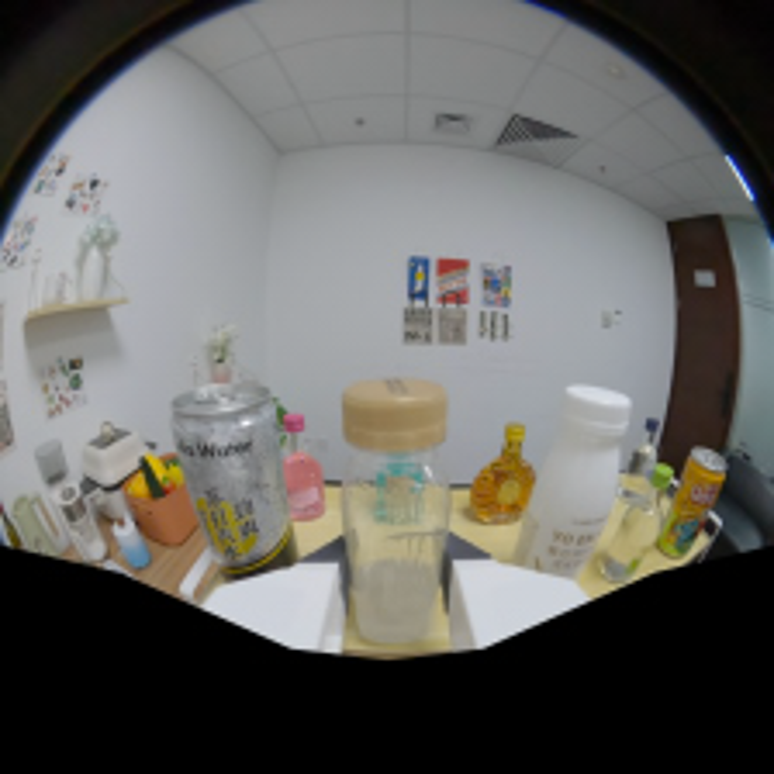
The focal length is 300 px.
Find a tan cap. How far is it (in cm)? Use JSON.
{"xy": [385, 416], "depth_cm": 9.1}
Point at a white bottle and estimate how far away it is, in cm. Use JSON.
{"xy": [575, 488], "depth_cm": 12.1}
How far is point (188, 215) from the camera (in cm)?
90.9
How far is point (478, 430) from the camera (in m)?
2.04
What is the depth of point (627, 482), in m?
0.18
